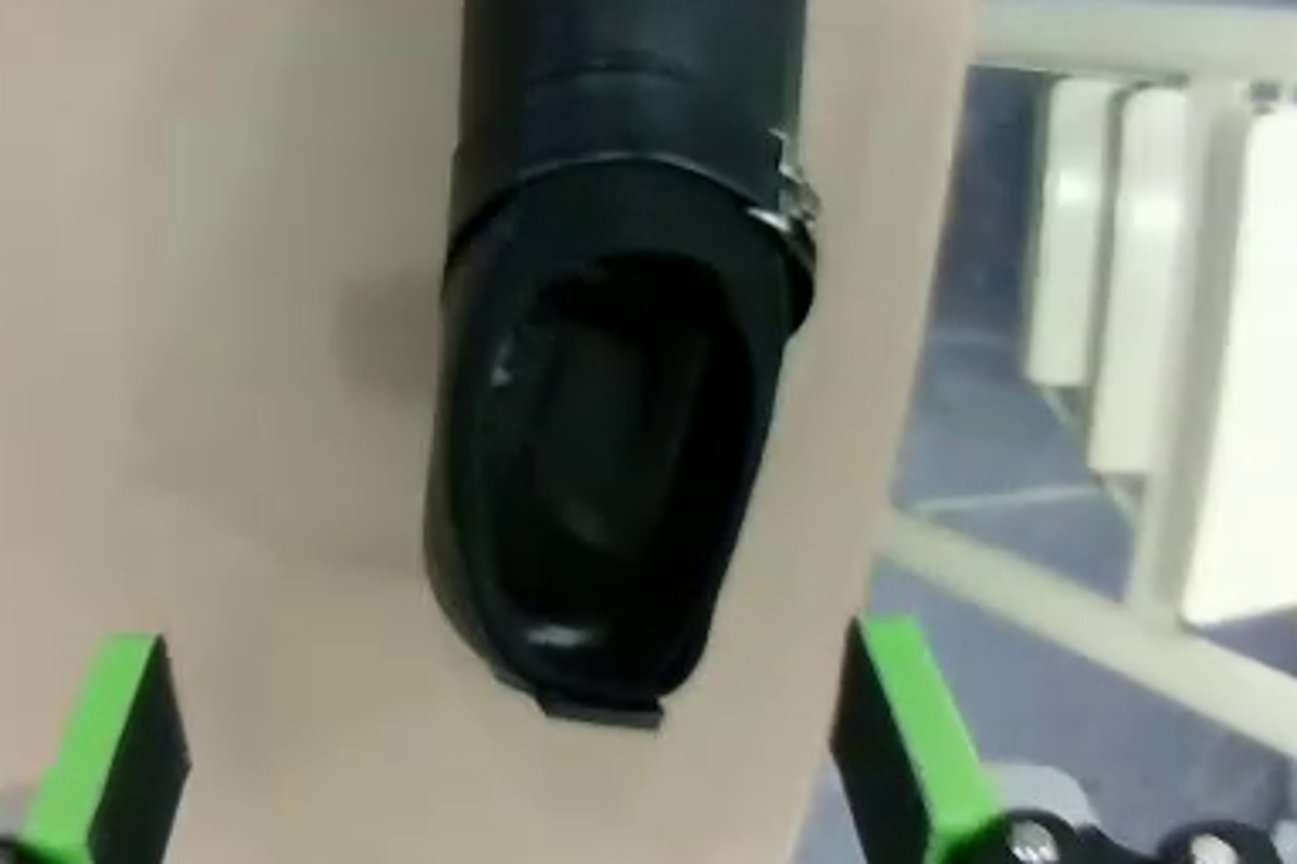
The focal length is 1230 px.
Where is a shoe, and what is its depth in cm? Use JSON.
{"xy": [624, 113], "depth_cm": 23.2}
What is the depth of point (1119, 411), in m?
0.88
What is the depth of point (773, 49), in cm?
26.1
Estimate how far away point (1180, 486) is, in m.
0.64
